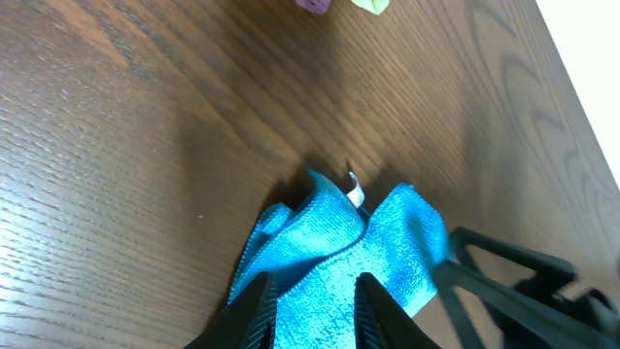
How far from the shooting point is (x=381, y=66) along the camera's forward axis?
26.2 centimetres

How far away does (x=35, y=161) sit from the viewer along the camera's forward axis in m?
0.152

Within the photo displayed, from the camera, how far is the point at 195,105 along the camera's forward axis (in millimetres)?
188

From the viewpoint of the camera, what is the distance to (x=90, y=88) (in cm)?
16.0

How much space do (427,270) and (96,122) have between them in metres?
0.228

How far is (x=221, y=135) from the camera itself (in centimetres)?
19.8

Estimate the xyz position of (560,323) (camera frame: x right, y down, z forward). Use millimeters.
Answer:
(117, 70, 145)

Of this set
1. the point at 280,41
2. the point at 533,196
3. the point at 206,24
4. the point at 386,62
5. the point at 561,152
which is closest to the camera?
the point at 206,24

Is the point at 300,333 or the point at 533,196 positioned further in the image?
the point at 533,196

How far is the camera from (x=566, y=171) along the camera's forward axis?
0.489 meters

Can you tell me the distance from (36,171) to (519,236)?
51.1 cm

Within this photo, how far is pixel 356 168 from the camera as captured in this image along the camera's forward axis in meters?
0.259

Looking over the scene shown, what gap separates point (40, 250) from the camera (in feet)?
0.513

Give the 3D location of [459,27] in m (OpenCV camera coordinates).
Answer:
(0.148, -0.146, 0.311)

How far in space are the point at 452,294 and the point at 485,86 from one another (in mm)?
261

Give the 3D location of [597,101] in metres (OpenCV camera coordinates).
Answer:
(0.460, -0.117, 0.497)

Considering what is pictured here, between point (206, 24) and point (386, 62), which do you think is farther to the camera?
point (386, 62)

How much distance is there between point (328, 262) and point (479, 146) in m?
0.248

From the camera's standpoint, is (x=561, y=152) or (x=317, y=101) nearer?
(x=317, y=101)

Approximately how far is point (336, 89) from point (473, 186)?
0.214 m

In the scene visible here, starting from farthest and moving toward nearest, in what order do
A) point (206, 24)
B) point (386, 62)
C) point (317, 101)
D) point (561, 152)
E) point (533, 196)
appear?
point (561, 152) → point (533, 196) → point (386, 62) → point (317, 101) → point (206, 24)

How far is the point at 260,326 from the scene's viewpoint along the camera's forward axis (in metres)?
0.079

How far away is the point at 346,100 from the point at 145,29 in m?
0.142
